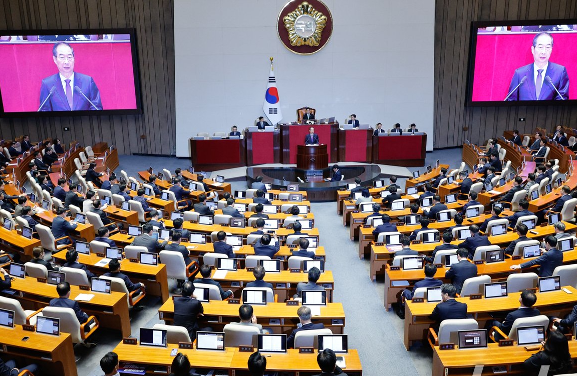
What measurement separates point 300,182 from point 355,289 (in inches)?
265

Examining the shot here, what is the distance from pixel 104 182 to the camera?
12.8m

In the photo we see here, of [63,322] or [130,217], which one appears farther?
[130,217]

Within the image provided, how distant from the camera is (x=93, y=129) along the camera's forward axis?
64.1 feet

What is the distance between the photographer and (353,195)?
12000 mm

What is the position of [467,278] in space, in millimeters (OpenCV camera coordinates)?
(2469, 1253, 6755)

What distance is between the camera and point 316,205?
1366 centimetres

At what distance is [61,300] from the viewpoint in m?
6.27

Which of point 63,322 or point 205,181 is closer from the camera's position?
point 63,322

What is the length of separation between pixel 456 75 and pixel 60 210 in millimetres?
14784

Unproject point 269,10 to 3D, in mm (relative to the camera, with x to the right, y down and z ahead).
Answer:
(-654, -6281, 17943)

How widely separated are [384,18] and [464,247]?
1236 cm

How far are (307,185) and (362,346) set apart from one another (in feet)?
25.4

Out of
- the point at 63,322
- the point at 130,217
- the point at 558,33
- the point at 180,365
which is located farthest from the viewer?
the point at 558,33

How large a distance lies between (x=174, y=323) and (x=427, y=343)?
3.35 meters

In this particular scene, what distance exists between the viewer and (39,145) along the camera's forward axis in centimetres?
1757

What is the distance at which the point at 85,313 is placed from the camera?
6560 millimetres

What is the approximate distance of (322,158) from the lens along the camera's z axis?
15311 mm

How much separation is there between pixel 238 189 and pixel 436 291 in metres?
9.69

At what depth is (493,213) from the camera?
35.2ft

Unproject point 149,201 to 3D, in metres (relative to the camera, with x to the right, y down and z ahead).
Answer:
(-3.26, 0.33, 11.83)

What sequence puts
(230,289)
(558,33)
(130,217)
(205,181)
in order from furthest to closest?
(558,33), (205,181), (130,217), (230,289)

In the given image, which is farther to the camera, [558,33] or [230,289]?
[558,33]
